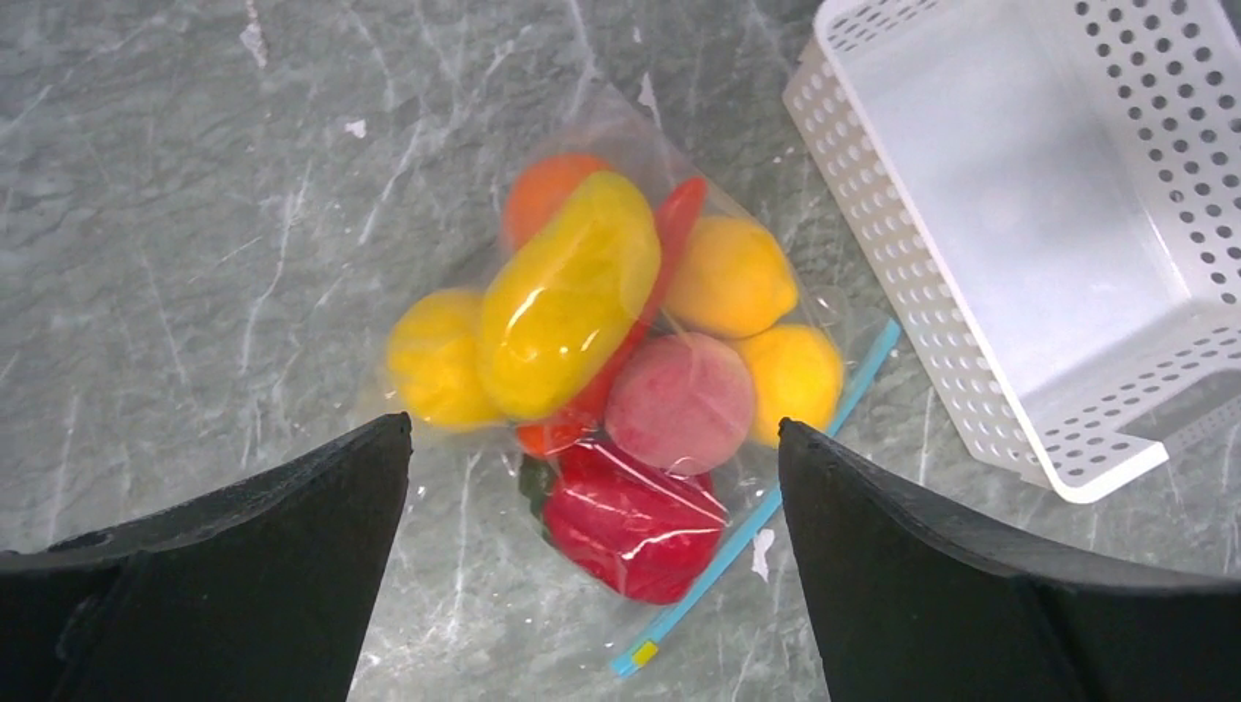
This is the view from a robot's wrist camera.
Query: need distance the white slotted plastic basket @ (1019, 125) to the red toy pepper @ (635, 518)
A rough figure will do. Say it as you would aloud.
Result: Three hundred sixty millimetres.
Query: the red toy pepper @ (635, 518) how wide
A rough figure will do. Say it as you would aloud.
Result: Ninety millimetres.
